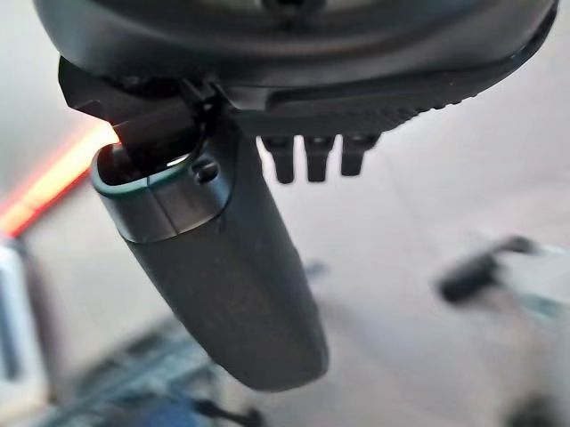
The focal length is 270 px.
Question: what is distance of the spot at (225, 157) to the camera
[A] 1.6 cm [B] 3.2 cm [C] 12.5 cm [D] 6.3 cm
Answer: D

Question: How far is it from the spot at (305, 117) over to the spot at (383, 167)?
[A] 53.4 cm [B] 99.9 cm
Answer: A

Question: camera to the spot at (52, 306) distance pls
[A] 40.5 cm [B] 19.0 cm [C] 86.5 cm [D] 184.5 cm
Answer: C

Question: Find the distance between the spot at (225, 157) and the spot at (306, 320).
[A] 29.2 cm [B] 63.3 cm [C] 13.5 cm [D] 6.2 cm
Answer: D

